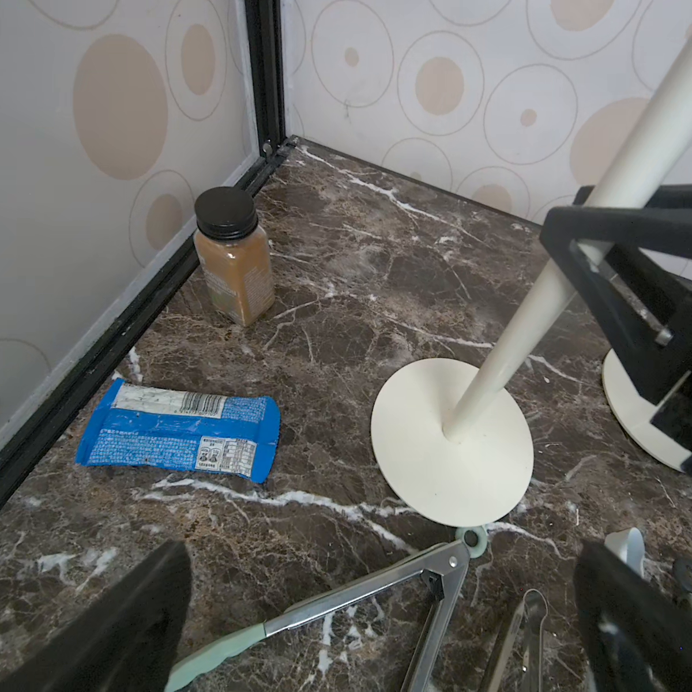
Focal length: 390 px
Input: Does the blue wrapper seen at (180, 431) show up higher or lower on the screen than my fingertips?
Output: higher
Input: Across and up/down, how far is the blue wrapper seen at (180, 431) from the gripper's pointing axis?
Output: left by 14.6 centimetres, then down by 9.3 centimetres
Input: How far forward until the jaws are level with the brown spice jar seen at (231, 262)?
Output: 22.5 centimetres
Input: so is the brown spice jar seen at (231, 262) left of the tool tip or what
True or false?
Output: true
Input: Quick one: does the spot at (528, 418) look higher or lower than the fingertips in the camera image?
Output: higher
